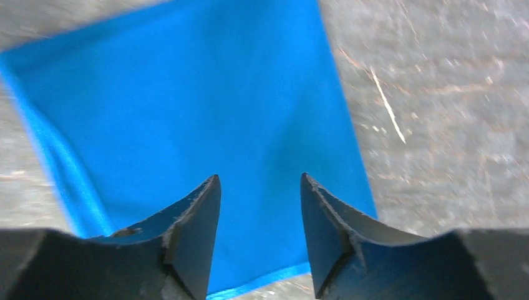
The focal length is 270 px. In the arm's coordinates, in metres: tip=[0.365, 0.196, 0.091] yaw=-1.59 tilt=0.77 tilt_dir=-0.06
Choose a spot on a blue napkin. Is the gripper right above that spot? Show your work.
Blue napkin: at (182, 93)
Spot straight below the gripper: (257, 160)
Error right in the image ≈ -0.060 m
Error up in the image ≈ 0.055 m
Image right, in the arm's axes = (cos(yaw), sin(yaw)) = (cos(-1.59), sin(-1.59)) = (-0.019, -1.000)
Image up, in the arm's axes = (-sin(yaw), cos(yaw)) = (1.000, -0.019)
Move = error right × image right + error up × image up = -0.060 × (-0.019, -1.000) + 0.055 × (1.000, -0.019) = (0.056, 0.059) m
New position = tip + move = (0.365, 0.196) + (0.056, 0.059) = (0.421, 0.255) m
Distance to move = √(0.056² + 0.059²) = 0.081 m
Lined up (within 0.02 m)? 0.081 ≥ 0.02, so no
